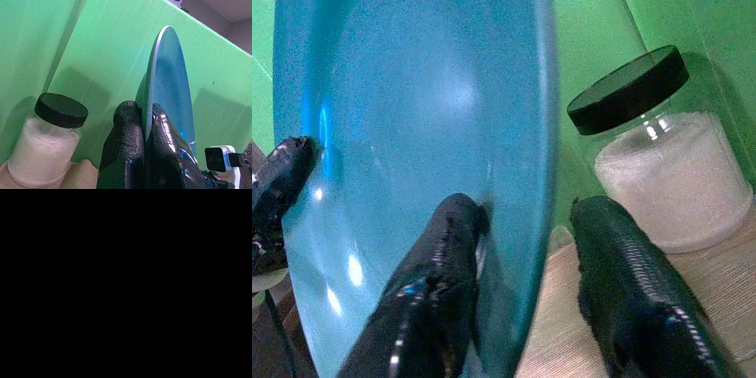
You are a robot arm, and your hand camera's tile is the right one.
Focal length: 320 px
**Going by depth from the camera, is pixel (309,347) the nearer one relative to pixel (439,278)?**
nope

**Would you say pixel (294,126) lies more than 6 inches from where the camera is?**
yep

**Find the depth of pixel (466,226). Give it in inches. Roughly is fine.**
~3 inches

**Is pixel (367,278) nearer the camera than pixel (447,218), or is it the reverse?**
pixel (447,218)

